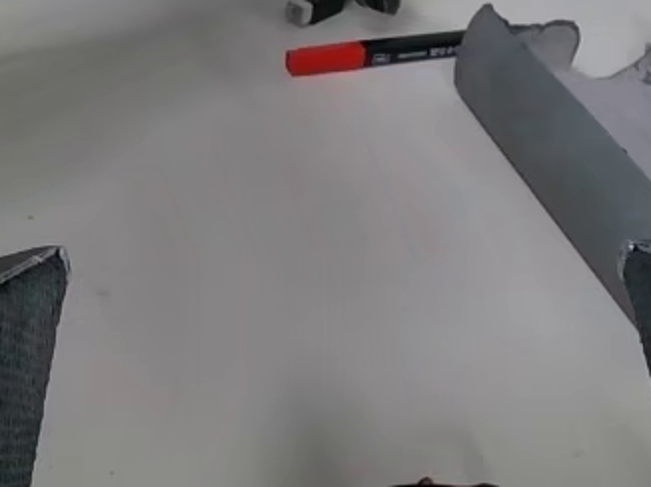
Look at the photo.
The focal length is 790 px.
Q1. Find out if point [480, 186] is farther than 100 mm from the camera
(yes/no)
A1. Yes.

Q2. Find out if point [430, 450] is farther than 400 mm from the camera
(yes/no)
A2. No.

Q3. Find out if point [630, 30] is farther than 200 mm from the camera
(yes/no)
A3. Yes.

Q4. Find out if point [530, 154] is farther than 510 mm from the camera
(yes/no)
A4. No.

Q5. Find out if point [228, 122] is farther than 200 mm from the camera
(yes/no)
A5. Yes.

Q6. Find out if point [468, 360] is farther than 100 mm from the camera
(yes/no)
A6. Yes.

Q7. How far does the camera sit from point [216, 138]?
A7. 288 mm.

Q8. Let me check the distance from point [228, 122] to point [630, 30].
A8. 201 mm.

